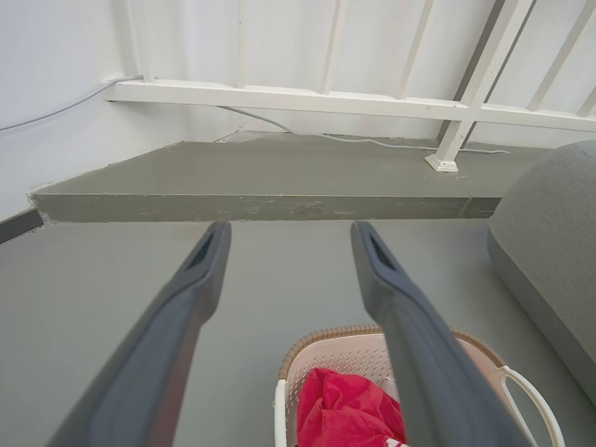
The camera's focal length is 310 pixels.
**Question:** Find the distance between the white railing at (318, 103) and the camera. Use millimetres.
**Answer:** About 673 millimetres

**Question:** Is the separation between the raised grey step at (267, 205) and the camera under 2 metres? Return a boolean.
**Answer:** True

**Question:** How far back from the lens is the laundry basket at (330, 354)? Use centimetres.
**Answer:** About 39 centimetres

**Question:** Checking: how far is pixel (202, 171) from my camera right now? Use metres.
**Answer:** About 0.70 metres

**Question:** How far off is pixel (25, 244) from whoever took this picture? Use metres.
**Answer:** About 0.55 metres

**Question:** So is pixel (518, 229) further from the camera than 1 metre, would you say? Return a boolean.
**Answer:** False

